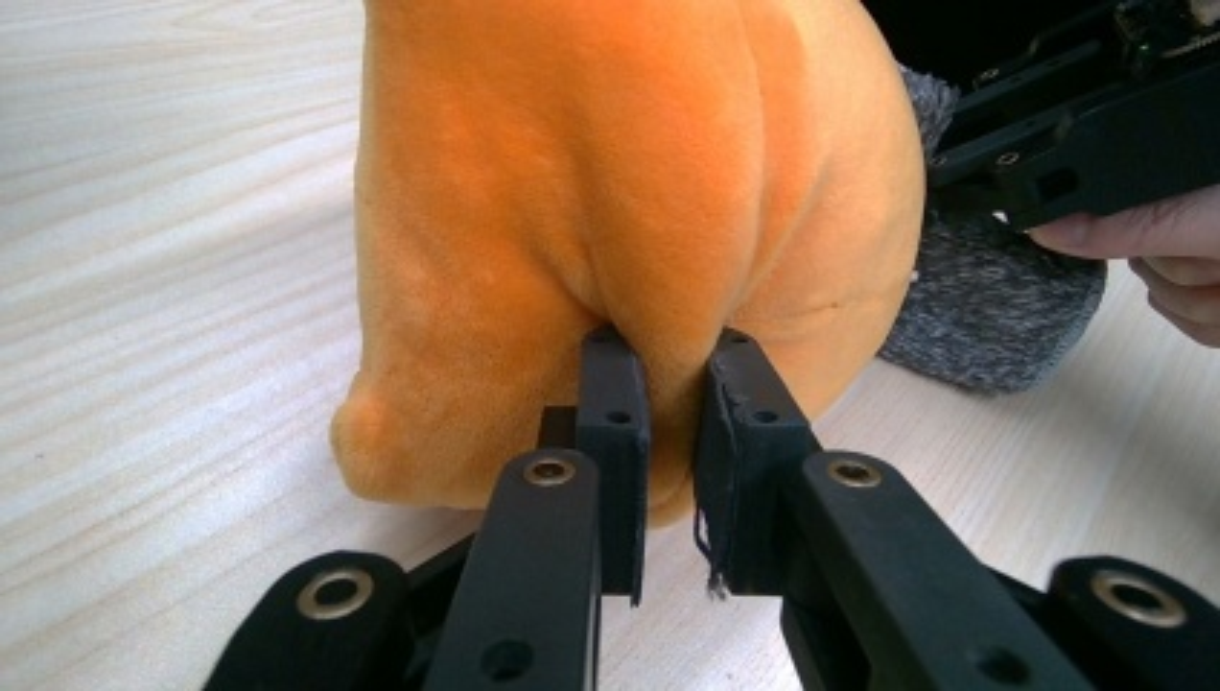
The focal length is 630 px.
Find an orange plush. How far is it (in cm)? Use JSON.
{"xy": [620, 185], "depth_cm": 9.5}
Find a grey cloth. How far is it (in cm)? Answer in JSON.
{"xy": [988, 309], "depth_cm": 19.9}
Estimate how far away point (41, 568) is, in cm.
12.0
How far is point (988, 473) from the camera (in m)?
0.206
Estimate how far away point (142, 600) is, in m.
0.121
